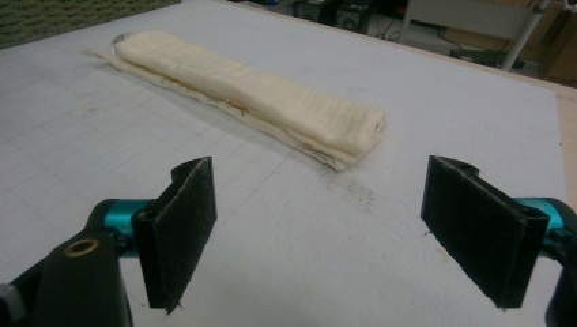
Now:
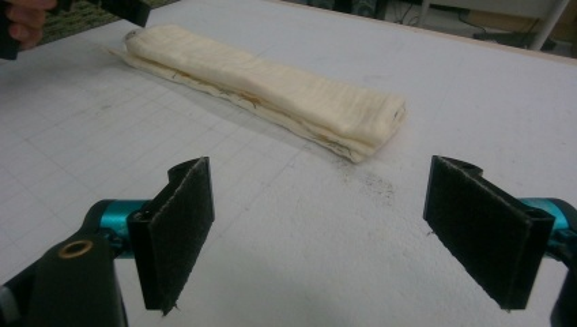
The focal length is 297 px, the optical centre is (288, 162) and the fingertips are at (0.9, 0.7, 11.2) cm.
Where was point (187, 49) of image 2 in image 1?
[176, 56]
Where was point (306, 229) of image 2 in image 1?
[291, 233]
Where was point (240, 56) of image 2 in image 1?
[229, 64]
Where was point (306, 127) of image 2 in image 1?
[292, 136]
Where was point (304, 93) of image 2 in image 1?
[291, 103]
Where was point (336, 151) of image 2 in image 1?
[320, 160]
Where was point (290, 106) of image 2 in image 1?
[277, 115]
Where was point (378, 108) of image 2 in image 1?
[361, 119]
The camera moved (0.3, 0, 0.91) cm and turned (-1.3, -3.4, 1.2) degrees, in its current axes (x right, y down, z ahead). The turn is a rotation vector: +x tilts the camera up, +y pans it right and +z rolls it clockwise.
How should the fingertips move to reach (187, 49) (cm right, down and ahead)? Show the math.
In image 1: (176, 56)
Lens distortion: small
Without the rotation = (176, 56) rotated by (1.3, 3.4, -1.2) degrees = (193, 53)
Shift in x = 193 - 187 = 6 px, too small to triangulate
Depth by eye ≈ 31.2 cm
Right of the camera ≈ -10.7 cm
Down from the camera ≈ -12.0 cm
From the fingertips = (right, down, depth) - fingertips = (-10.7, -12.0, 31.2) - (0.9, 0.7, 11.2) = (-11.6, -12.7, 20.0) cm
Between the fingers? no
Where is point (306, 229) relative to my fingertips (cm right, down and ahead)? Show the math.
In image 1: (291, 233)
Lens distortion: small
Without the rotation = (291, 233) rotated by (1.3, 3.4, -1.2) degrees = (310, 226)
Shift in x = 310 - 306 = 4 px, too small to triangulate
Depth by eye ≈ 17.8 cm
Right of the camera = (x - centre x) * depth / focal length = (306 - 288) * 17.8 / 297 = 1.1 cm
Down from the camera = (y - centre y) * depth / focal length = (229 - 162) * 17.8 / 297 = 4.0 cm
From the fingertips = (right, down, depth) - fingertips = (1.1, 4.0, 17.8) - (0.9, 0.7, 11.2) = (0.2, 3.3, 6.6) cm
Between the fingers? no
